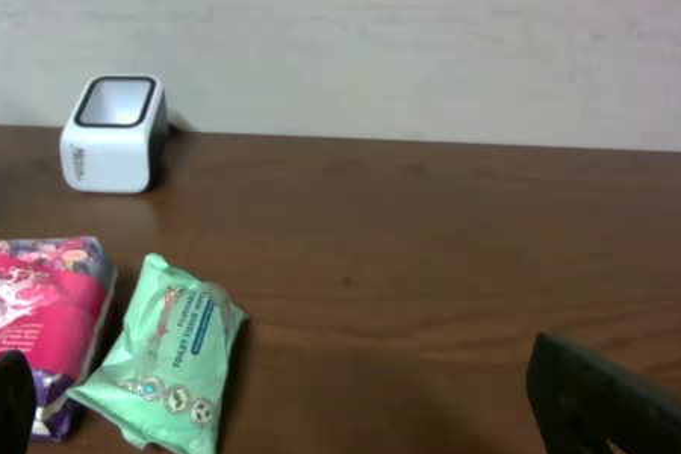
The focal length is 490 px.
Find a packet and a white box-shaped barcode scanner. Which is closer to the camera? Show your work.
Packet: pixel (155, 386), depth: about 24.3 cm
White box-shaped barcode scanner: pixel (117, 127), depth: about 46.3 cm
Depths: 24.3 < 46.3
Answer: packet
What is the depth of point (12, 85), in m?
0.610
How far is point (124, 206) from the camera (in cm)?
46.5
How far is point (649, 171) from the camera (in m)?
0.508
